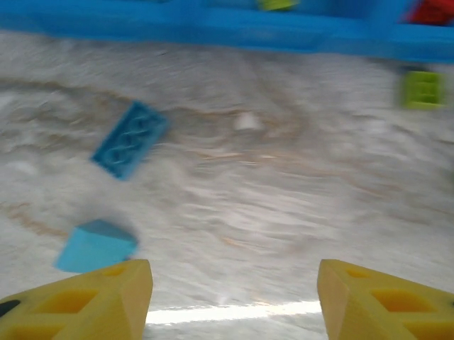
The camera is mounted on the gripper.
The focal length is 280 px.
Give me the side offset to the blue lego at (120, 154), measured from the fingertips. 0.093 metres to the left
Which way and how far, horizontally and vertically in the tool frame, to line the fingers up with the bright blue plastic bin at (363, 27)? 0.103 metres to the right and 0.080 metres up
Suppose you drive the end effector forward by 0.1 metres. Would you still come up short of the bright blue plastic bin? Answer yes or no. yes
